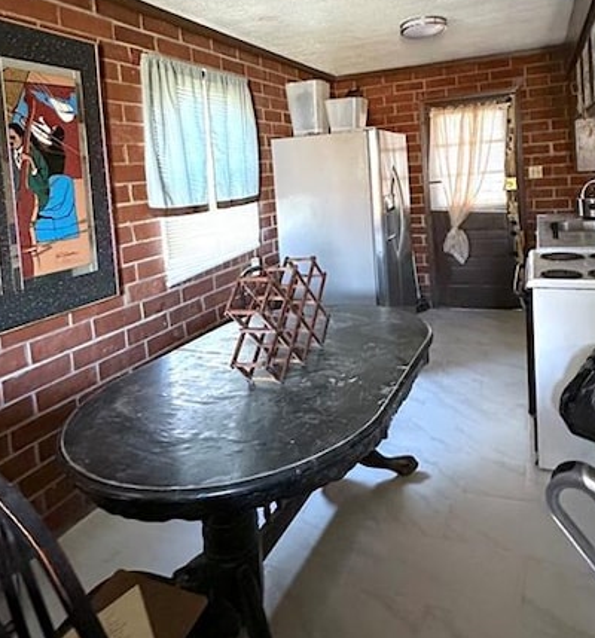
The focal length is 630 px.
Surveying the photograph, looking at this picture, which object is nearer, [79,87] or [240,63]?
[79,87]

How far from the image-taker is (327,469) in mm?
1375

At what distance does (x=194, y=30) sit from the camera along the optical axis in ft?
11.5

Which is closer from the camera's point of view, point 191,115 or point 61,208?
point 61,208

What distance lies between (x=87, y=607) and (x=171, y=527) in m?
1.64

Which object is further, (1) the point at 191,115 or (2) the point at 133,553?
(1) the point at 191,115

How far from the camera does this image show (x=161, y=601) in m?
1.41

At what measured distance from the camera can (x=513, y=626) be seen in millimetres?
1781

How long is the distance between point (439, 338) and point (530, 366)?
5.42ft

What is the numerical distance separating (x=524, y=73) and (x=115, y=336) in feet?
12.9

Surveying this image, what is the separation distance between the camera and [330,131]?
4590mm

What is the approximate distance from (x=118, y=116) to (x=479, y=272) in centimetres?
355

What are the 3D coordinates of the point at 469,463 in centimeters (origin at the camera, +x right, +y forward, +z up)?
(78, 281, -66)

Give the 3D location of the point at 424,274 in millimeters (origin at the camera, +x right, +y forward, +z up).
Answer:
(1159, 5627, 405)

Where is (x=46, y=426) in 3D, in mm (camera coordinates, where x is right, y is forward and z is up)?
(-975, 2561, -420)

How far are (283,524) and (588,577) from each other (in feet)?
3.28

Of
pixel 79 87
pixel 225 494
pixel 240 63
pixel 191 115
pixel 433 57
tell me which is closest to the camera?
pixel 225 494

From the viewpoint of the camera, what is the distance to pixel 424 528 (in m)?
2.34

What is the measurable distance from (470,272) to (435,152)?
3.62ft

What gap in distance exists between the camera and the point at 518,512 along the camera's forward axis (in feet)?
7.77

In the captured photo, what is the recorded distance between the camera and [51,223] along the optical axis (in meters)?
2.56

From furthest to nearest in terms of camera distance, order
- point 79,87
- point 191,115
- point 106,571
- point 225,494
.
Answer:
point 191,115, point 79,87, point 106,571, point 225,494

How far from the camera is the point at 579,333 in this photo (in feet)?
8.07
